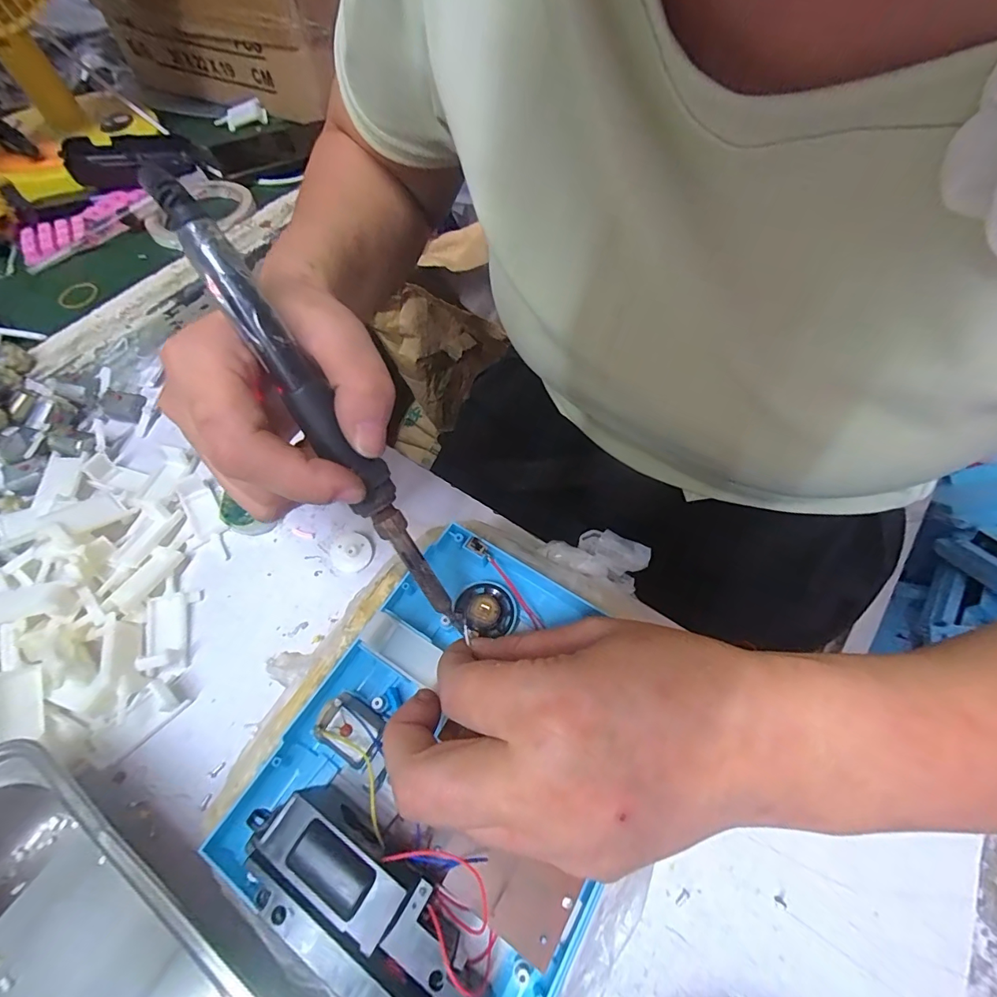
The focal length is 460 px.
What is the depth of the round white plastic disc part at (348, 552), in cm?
27.2
